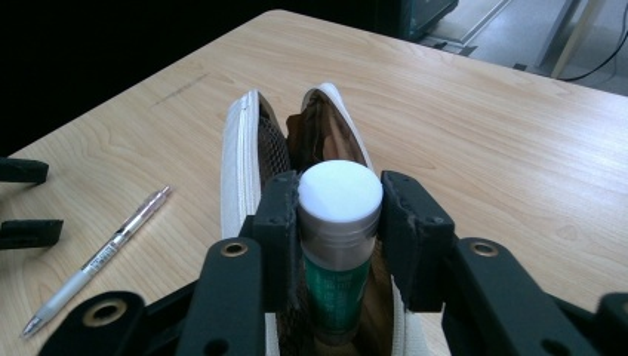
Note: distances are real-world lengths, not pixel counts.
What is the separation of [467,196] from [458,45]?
1.59 m

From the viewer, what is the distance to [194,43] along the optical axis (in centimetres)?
102.8

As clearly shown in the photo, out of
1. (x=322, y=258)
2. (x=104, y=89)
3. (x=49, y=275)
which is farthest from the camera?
(x=104, y=89)

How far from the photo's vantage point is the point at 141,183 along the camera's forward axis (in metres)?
0.32

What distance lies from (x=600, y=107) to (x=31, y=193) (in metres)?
0.57

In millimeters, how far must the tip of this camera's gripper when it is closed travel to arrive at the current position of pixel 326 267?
25

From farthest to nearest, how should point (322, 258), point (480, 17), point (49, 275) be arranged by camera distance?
point (480, 17)
point (49, 275)
point (322, 258)

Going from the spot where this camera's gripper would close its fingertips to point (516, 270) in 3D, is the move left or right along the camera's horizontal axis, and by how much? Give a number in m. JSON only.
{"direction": "right", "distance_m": 0.031}

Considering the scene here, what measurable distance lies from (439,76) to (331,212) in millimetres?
342

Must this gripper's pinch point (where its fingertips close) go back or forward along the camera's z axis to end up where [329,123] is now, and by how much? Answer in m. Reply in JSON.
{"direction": "forward", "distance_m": 0.079}

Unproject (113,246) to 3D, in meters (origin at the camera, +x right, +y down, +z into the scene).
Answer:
(-0.164, 0.057, 0.263)

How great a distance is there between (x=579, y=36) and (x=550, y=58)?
0.13 m

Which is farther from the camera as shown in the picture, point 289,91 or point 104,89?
point 104,89

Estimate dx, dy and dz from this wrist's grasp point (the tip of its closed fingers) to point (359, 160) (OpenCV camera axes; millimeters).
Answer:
(14, -15, 48)

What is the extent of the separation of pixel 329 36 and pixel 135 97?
0.28m

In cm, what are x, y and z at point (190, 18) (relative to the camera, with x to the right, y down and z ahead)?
(-37.7, -48.7, 98.1)

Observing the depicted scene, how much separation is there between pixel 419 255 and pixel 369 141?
0.25 metres

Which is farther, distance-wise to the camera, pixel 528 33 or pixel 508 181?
pixel 528 33

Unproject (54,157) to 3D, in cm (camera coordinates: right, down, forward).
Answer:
(-29.5, -2.2, 36.4)

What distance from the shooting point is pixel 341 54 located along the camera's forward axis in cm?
43.1

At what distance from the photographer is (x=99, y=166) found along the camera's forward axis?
1.126 ft

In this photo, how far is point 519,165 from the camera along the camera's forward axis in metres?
0.27

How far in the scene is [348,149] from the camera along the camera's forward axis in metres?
0.17

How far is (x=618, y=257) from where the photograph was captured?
0.703 ft

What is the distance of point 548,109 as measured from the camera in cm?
31.4

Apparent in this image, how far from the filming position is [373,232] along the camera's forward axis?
0.308 ft
